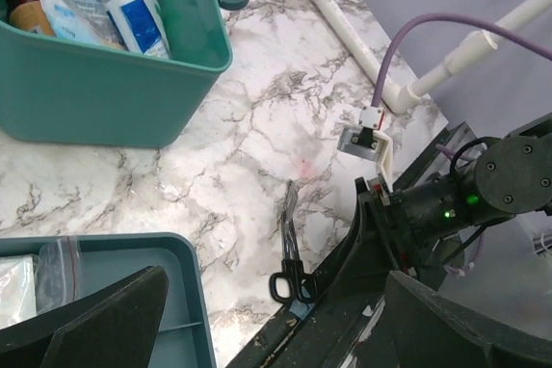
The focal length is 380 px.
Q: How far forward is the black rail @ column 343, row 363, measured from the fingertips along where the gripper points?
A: Approximately 71 millimeters
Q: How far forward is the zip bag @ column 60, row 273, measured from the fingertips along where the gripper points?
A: Approximately 63 millimeters
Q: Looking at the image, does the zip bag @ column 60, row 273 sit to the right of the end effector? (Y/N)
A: N
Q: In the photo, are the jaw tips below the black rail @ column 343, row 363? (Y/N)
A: N
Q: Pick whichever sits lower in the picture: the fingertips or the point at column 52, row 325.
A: The point at column 52, row 325
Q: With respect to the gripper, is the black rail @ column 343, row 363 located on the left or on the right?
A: Right
